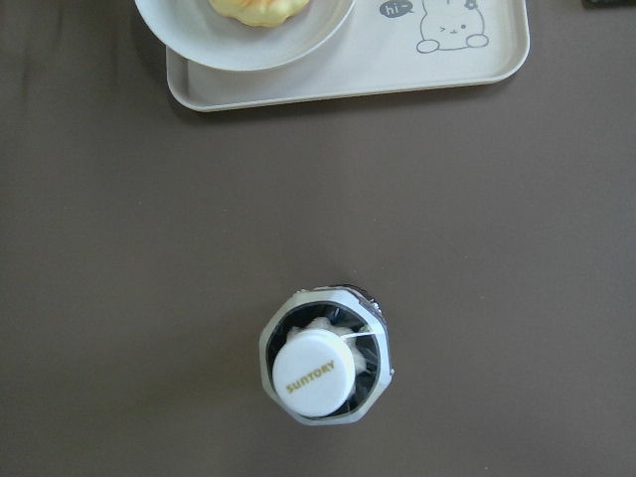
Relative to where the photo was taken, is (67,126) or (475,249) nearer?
(475,249)

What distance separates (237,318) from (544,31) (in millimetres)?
353

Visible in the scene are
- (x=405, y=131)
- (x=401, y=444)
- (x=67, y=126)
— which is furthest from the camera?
(x=67, y=126)

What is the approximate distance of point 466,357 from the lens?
36.5 centimetres

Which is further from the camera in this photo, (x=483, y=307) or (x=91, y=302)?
(x=91, y=302)

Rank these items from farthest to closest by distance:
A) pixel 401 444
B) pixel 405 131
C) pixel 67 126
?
1. pixel 67 126
2. pixel 405 131
3. pixel 401 444

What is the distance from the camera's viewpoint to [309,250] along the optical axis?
38.6cm

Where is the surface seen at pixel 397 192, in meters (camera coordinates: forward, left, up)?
(0.383, -0.065, 0.037)

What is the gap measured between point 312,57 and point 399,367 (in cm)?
27.2

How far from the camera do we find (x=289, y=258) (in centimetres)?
38.7

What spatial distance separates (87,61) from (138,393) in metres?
0.303

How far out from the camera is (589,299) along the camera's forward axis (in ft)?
1.180

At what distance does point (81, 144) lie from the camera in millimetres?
416

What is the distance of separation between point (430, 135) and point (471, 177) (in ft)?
0.159

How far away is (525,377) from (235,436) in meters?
0.237

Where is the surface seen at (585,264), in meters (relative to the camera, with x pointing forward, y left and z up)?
(0.363, -0.211, -0.022)

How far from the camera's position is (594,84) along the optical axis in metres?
0.376

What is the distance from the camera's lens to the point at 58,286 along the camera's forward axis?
0.405 meters

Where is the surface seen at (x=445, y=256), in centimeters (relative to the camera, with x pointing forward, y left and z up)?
(37.4, -10.3, -1.6)

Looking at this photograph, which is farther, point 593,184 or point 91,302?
point 91,302

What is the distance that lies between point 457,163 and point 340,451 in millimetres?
252

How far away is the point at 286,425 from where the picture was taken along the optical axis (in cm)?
37.3

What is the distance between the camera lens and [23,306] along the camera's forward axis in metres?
0.406
